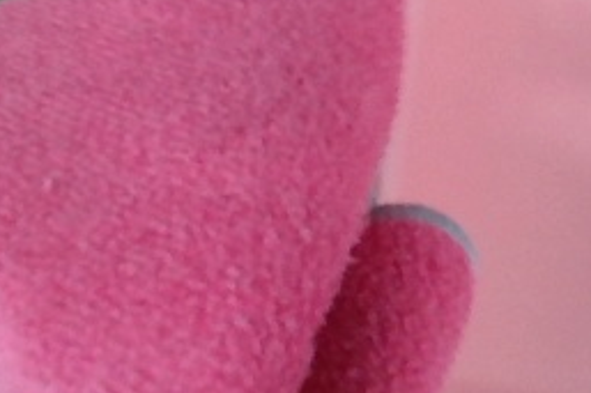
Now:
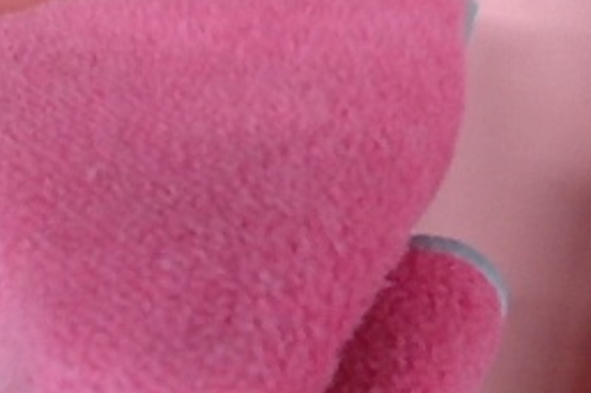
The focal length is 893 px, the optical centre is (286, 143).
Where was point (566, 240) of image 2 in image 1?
out of view
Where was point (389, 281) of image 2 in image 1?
moved
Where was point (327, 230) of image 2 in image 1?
moved
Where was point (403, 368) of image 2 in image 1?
moved
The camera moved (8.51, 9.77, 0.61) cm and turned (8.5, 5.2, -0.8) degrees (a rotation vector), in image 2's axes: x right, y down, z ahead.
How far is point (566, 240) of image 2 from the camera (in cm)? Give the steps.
Same point in image 1: out of view, so can't triangulate
Depth ≈ 31.1 cm
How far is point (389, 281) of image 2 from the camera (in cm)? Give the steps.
Same point in image 1: it moved, so can't triangulate
Depth ≈ 13.4 cm
